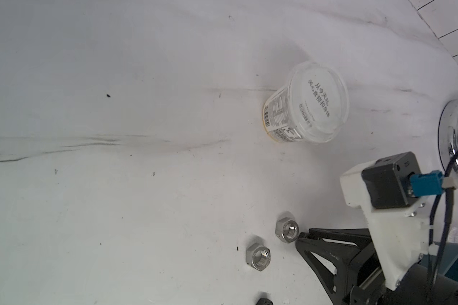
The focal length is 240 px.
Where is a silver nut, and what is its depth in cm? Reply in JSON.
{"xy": [257, 252], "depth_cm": 26.1}
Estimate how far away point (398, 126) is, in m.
0.38
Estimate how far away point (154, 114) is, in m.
0.22
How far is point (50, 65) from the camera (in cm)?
18.3
